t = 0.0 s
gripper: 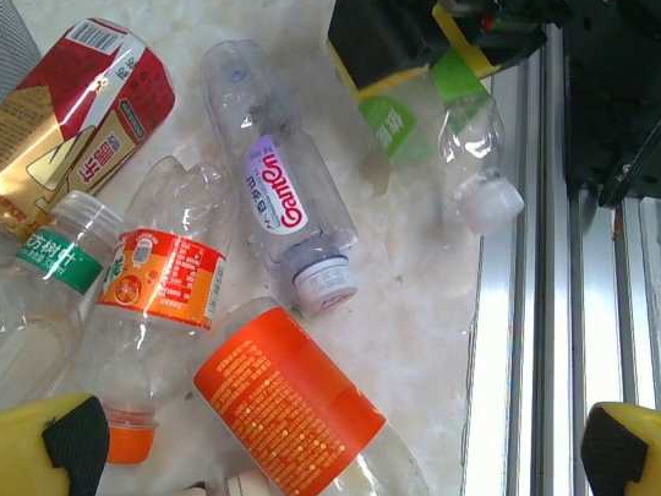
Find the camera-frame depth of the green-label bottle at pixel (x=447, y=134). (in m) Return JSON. {"result_m": 0.248}
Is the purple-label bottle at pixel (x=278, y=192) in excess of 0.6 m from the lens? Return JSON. {"result": false}
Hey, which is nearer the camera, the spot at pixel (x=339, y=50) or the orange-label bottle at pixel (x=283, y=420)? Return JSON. {"result": "orange-label bottle at pixel (x=283, y=420)"}
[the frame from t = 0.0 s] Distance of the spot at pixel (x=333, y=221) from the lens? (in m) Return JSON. {"result_m": 0.259}
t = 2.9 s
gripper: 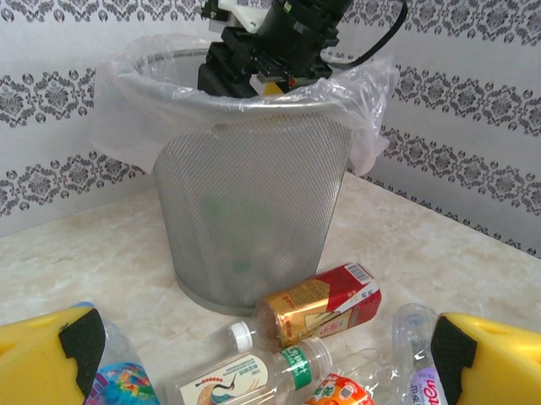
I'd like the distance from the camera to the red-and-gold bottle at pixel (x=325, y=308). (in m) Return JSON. {"result_m": 0.367}
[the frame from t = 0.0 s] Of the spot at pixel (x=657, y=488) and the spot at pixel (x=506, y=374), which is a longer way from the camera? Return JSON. {"result": "spot at pixel (x=506, y=374)"}
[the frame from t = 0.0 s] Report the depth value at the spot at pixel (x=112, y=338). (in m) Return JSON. {"result_m": 0.234}
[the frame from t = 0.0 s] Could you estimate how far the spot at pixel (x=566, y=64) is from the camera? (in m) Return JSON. {"result_m": 0.370}
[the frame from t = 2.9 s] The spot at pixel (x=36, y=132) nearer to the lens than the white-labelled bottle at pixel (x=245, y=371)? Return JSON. {"result": false}
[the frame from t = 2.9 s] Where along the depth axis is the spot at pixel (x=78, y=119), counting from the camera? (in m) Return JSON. {"result_m": 0.530}
